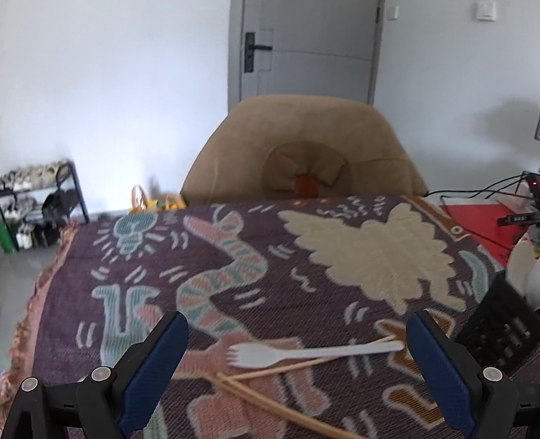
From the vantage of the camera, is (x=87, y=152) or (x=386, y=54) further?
(x=87, y=152)

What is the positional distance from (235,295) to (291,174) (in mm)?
402

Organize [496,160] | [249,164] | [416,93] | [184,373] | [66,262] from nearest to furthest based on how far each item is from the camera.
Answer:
1. [184,373]
2. [66,262]
3. [249,164]
4. [496,160]
5. [416,93]

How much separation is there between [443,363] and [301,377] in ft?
0.66

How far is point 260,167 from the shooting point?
66.4cm

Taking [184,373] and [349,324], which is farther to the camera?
[349,324]

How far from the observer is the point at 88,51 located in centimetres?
117.4

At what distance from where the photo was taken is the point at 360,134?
25.20 inches

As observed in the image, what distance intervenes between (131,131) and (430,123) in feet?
5.18

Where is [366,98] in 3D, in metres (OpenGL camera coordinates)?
(0.588, 0.761, -1.624)

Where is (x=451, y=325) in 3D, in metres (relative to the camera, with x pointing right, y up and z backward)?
(0.214, -0.125, -0.278)

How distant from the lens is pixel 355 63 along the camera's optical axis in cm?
149.2

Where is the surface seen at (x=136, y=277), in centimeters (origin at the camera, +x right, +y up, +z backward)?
(-17.8, -7.4, -34.9)

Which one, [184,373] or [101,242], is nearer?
[184,373]

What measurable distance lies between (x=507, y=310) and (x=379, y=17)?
178.8 centimetres

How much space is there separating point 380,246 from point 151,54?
4.968 feet

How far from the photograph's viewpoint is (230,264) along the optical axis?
37.8cm

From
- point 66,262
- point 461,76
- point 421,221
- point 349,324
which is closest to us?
point 349,324

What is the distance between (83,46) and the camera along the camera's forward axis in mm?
1150

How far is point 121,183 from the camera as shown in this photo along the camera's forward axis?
5.411ft

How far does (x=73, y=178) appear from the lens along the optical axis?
4.913 ft

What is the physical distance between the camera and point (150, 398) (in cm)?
7.3

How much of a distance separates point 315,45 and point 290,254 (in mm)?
1458
